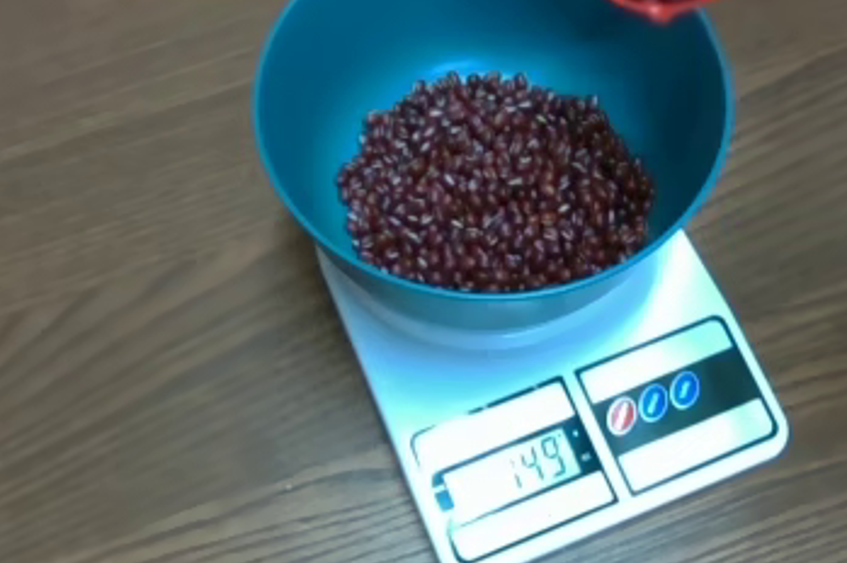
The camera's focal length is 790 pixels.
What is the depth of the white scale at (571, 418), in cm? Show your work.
Actual size: about 15.0 cm
Opposite edges: (387, 424), (714, 287)
Size in pixels = sqrt((714 - 387)^2 + (424 - 287)^2) = 355 px
Distance = focal length * actual size / size in pixels = 790 * 15.0 / 355 = 33.4 cm
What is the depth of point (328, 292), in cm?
36.6
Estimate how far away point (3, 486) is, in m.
0.338
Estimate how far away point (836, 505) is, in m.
0.323
